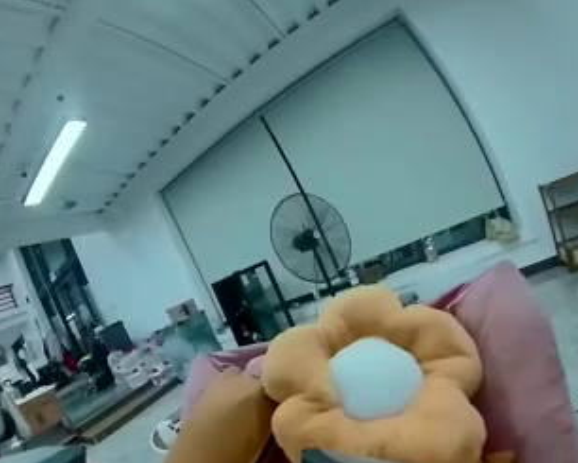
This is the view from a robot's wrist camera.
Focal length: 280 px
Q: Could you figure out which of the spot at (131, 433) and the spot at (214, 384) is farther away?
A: the spot at (131, 433)
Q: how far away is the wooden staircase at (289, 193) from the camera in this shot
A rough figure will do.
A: I'd need a view that shows the wooden staircase, and this one doesn't.
